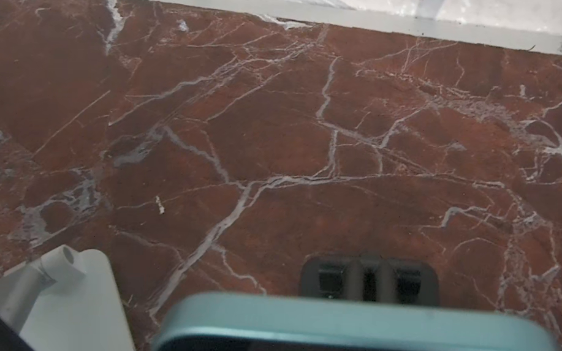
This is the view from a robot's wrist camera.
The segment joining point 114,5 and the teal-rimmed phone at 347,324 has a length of 13.8 inches.
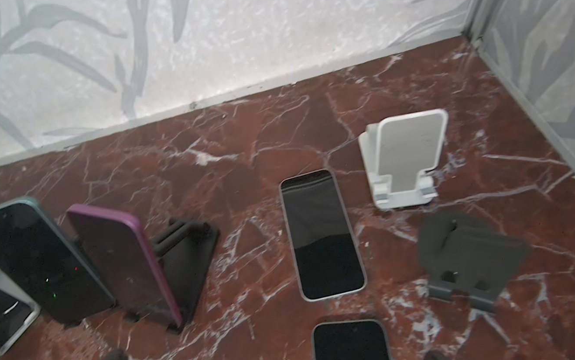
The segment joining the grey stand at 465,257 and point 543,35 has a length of 13.5 inches.
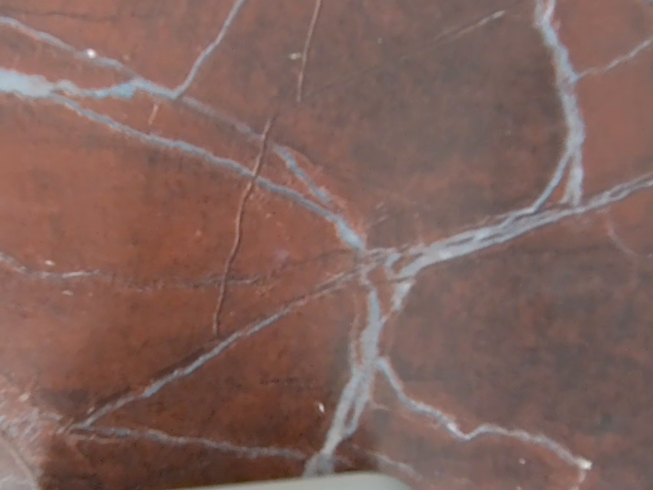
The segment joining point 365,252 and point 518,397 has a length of 1.9 inches.
